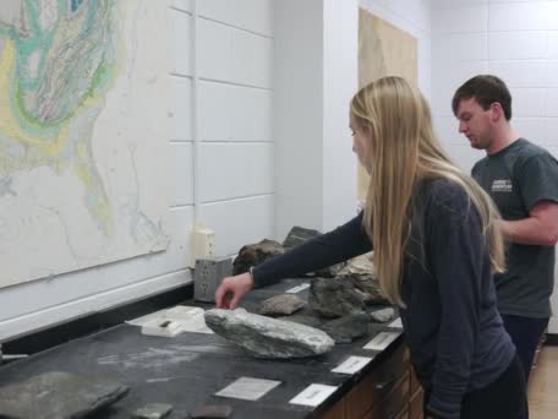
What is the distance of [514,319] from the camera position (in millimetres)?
2503

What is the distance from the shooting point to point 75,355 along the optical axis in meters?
1.86

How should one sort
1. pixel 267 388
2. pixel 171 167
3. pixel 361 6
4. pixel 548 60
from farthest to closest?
1. pixel 548 60
2. pixel 361 6
3. pixel 171 167
4. pixel 267 388

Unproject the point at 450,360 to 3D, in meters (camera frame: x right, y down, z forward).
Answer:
(0.38, 0.33, 1.58)

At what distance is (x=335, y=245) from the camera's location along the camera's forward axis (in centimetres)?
205

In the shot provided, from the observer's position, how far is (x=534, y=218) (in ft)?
8.10

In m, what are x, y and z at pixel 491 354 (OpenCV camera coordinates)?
(0.50, 0.34, 1.69)

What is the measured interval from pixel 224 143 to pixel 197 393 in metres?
1.41

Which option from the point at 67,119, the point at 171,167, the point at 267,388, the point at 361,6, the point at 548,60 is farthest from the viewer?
the point at 548,60

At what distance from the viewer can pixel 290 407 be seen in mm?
1467

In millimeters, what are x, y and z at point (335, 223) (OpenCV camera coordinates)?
(262, 65, 3333)

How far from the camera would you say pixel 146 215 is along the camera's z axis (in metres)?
2.35

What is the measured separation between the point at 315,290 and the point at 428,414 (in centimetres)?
68

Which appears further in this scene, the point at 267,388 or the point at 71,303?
the point at 71,303

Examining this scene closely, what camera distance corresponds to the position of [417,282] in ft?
5.42

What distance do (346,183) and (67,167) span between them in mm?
1684

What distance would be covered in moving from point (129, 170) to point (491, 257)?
3.74 ft

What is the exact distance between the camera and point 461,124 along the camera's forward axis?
2738 mm

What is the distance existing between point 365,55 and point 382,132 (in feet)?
7.62

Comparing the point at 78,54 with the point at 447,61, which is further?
the point at 447,61

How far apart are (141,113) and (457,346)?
1.25 metres

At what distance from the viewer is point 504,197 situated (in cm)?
260

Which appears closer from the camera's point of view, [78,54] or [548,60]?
[78,54]
